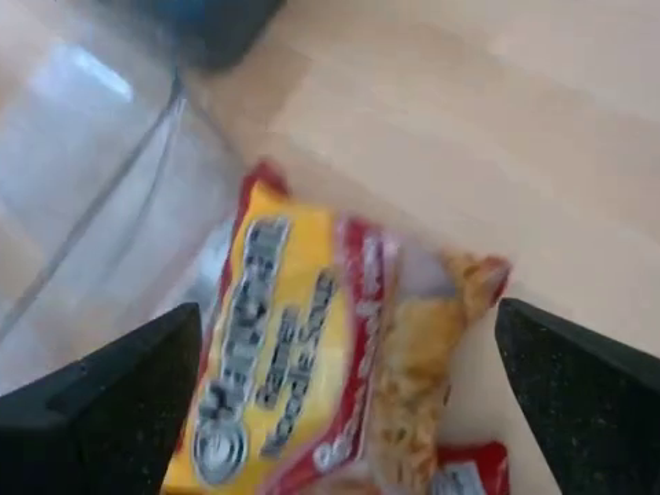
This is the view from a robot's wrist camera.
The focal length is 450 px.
### Is the orange Maruchan packet at (x=296, y=363) located more distant from the camera compared to the spot at (x=475, y=201)?
No

### Is the spot at (x=136, y=143) located more distant from the camera compared to the spot at (x=345, y=440)?
Yes

### Is the spot at (x=453, y=406) located more distant from the camera compared to the spot at (x=409, y=57)?
No

### Is the spot at (x=289, y=429) located more distant from the camera compared to the spot at (x=13, y=117)?
No

